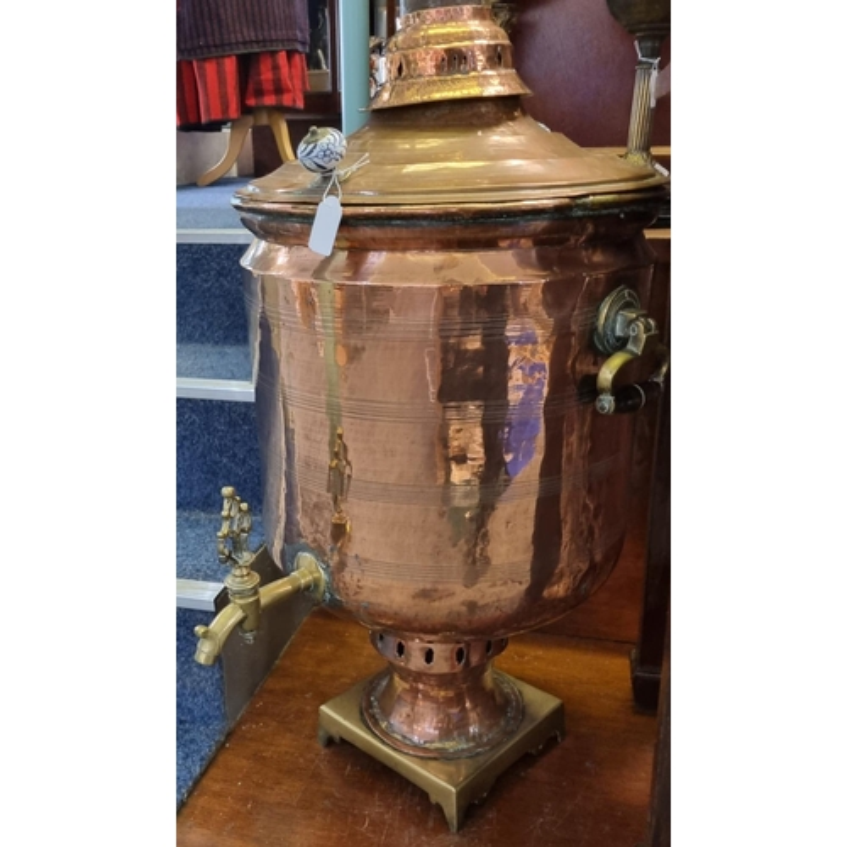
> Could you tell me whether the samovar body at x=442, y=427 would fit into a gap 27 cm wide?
no
